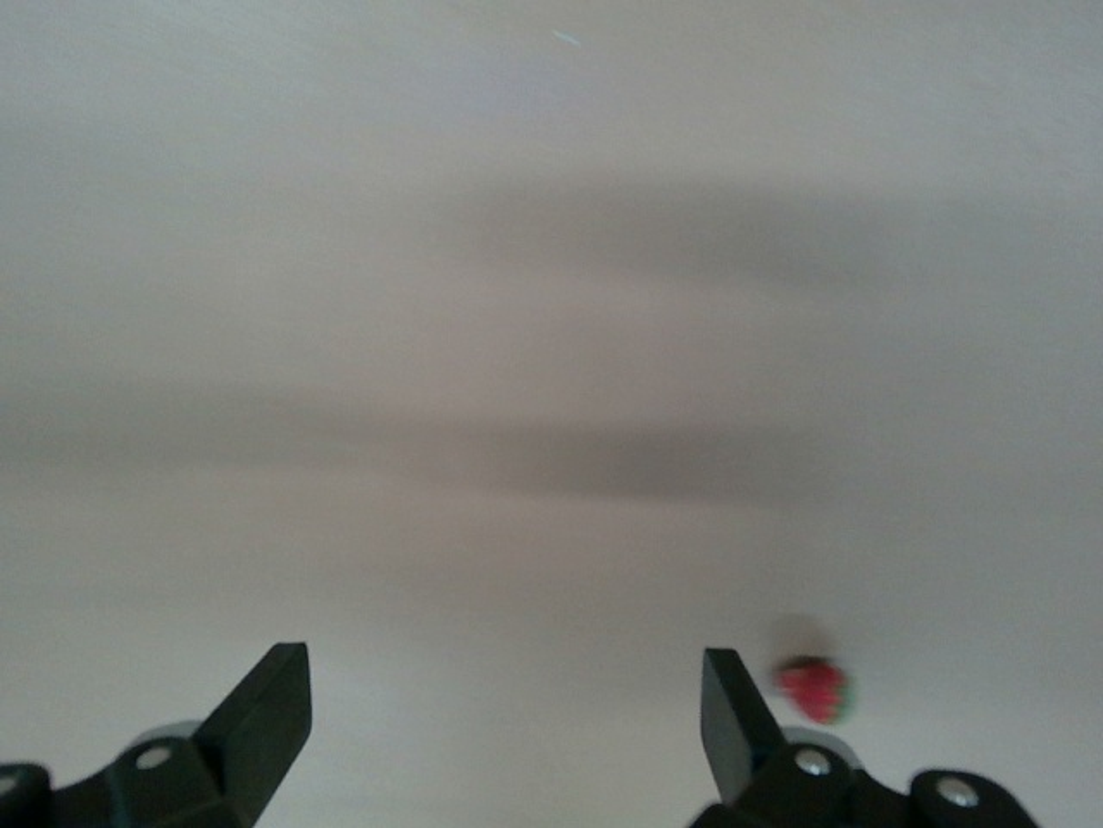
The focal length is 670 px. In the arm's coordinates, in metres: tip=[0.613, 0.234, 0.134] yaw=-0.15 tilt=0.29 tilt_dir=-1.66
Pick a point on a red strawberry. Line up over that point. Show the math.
Red strawberry: at (814, 682)
Going straight down, the gripper lands at: (521, 429)
Gap right in the image ≈ 0.145 m
Gap up in the image ≈ -0.139 m
Image right, in the arm's axes = (cos(yaw), sin(yaw)) = (cos(-0.15), sin(-0.15)) = (0.989, -0.149)
Image up, in the arm's axes = (-sin(yaw), cos(yaw)) = (0.149, 0.989)
Move = gap right × image right + gap up × image up = 0.145 × (0.989, -0.149) + (-0.139) × (0.149, 0.989) = (0.123, -0.159) m
Goal = tip + move = (0.613, 0.234) + (0.123, -0.159) = (0.736, 0.075) m
Distance to move = √(0.123² + (-0.159)²) = 0.201 m
Already lined up (within 0.02 m)? 0.201 ≥ 0.02, so no
